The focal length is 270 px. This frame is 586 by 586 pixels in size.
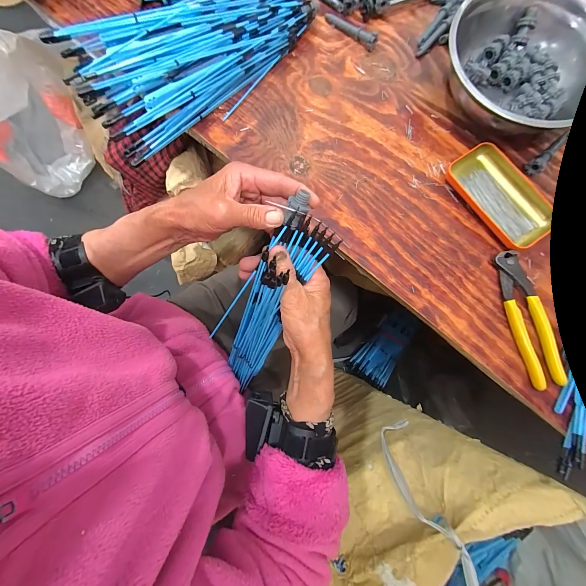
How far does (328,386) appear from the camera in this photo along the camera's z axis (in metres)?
0.278

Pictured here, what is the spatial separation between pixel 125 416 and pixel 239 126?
1.296 feet

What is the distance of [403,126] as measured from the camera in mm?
399

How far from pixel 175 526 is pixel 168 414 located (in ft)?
0.250

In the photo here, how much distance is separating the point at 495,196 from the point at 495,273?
0.111m

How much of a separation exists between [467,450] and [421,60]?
2.035 ft

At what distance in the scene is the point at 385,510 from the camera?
16.23 inches

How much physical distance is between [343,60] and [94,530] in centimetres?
59.7

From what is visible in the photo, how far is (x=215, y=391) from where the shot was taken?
14.84 inches

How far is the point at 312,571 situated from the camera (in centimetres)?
24.1

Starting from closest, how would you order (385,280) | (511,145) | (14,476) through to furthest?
(14,476) → (385,280) → (511,145)

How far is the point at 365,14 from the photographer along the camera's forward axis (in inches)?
17.14

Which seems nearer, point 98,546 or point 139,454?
point 98,546

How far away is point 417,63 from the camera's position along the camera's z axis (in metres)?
0.426

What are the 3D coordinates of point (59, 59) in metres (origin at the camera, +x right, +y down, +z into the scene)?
(-0.846, -0.845, 0.981)

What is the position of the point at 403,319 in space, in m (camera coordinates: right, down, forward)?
(0.409, 0.098, 1.003)

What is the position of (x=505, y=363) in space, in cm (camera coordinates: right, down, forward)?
(26.0, 8.6, 33.2)

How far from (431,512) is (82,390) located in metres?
0.467

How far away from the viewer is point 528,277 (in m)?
0.351

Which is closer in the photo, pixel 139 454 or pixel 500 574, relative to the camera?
pixel 139 454

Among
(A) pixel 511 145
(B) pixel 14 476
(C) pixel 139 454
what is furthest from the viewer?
(A) pixel 511 145

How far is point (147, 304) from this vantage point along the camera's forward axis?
1.426 feet
